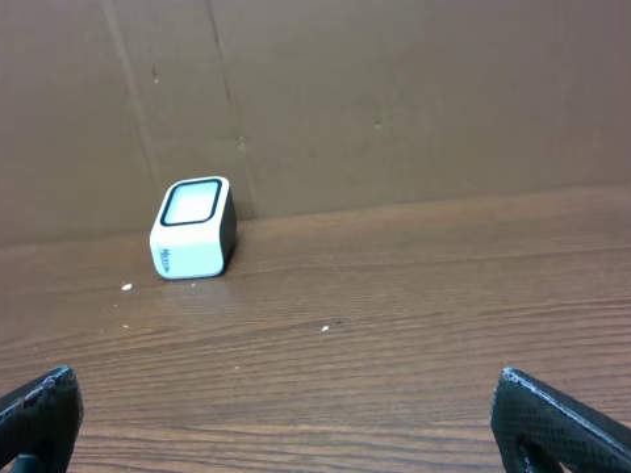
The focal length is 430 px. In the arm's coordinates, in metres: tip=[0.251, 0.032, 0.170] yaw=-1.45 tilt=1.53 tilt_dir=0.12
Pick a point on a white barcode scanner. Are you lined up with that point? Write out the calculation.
White barcode scanner: pixel (192, 234)
Where the gripper would land if lowered straight down: below the picture
Offset right in the picture ≈ -0.133 m
Offset up in the picture ≈ 0.381 m
Picture right, in the arm's axes = (cos(yaw), sin(yaw)) = (cos(-1.45), sin(-1.45)) = (0.121, -0.993)
Picture up, in the arm's axes = (-sin(yaw), cos(yaw)) = (0.993, 0.121)
Move = offset right * picture right + offset up * picture up = -0.133 * (0.121, -0.993) + 0.381 * (0.993, 0.121) = (0.362, 0.178) m
New position = tip + move = (0.251, 0.032) + (0.362, 0.178) = (0.613, 0.210) m
Distance to move = sqrt(0.362^2 + 0.178^2) = 0.403 m
Lined up (within 0.02 m)? 0.403 >= 0.02, so no
